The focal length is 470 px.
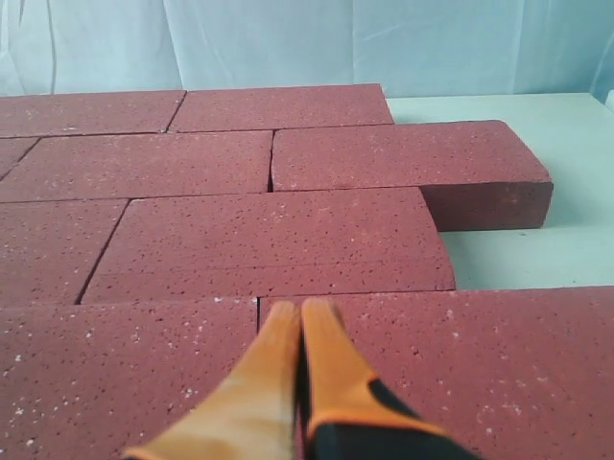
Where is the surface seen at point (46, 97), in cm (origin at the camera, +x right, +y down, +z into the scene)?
(-31.3, -13.6, 57.6)

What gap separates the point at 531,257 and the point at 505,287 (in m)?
0.05

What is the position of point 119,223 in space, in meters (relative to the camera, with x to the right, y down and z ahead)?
(-0.142, 0.011, 0.363)

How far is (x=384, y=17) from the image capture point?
61.6 centimetres

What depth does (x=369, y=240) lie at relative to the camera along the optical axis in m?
0.34

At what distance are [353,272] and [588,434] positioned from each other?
0.15 metres

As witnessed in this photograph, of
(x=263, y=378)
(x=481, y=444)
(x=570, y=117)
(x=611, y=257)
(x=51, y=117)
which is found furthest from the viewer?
(x=570, y=117)

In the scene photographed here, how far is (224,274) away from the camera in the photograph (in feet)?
1.02

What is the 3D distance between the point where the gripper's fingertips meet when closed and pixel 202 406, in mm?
51

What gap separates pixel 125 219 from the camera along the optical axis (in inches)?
14.37

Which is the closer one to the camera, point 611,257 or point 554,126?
point 611,257

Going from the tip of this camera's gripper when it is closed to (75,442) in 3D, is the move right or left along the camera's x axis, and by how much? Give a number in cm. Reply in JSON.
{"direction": "left", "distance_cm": 10.7}

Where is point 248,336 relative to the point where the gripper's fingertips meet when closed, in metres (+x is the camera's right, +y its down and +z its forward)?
(-0.031, 0.040, 0.146)

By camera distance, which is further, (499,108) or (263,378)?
(499,108)

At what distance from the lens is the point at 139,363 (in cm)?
25.6

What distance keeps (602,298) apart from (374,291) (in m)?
0.13

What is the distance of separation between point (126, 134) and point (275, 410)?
0.47 m

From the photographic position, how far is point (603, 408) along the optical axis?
22.8 cm

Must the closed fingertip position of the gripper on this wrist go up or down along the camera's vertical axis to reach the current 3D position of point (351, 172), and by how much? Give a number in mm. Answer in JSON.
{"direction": "up", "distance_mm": 64}

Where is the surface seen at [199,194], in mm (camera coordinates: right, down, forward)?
(-88, -13, 393)

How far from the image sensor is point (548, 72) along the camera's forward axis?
647 mm

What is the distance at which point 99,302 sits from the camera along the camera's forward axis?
0.970ft

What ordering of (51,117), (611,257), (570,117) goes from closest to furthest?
(611,257) → (51,117) → (570,117)

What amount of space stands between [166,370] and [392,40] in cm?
52.6

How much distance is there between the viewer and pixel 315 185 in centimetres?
39.7

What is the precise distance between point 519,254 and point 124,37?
1.848 feet

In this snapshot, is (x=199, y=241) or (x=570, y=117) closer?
(x=199, y=241)
